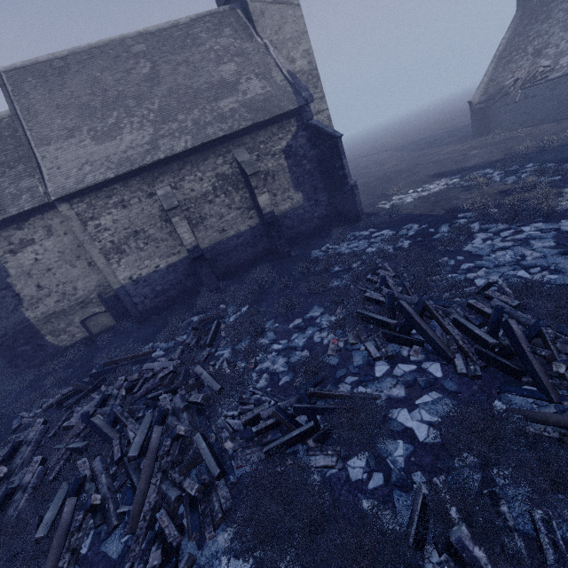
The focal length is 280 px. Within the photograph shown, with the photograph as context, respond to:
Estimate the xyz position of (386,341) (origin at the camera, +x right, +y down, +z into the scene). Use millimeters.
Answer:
(2481, 1386, 6875)

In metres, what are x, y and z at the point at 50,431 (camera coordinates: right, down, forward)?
(-6.95, 4.39, 8.44)

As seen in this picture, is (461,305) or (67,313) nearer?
(461,305)

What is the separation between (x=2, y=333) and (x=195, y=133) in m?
13.4

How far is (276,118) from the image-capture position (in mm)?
14945

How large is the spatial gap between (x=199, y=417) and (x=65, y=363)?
36.3 ft

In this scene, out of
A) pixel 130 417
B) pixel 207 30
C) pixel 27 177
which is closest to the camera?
pixel 130 417

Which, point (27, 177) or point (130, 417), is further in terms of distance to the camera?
point (27, 177)

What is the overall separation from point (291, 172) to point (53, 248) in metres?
12.5

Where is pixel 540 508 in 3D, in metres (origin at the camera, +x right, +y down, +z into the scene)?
(3.09, 2.69, 3.41)

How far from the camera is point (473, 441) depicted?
421cm

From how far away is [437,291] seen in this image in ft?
25.3

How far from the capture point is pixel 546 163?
13.7 metres

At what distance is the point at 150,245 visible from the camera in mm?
14398

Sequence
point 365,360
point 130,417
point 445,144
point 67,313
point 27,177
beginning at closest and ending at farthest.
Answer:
point 365,360
point 130,417
point 27,177
point 67,313
point 445,144

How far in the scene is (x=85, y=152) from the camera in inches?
519

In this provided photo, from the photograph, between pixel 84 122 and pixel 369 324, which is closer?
pixel 369 324

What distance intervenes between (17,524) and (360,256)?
12.0 m

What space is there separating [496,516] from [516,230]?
912cm

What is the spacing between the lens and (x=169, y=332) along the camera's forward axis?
12.1 m

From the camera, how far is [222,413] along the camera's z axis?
6.80m

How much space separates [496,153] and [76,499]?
2610 cm

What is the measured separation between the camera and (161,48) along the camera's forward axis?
1488 cm
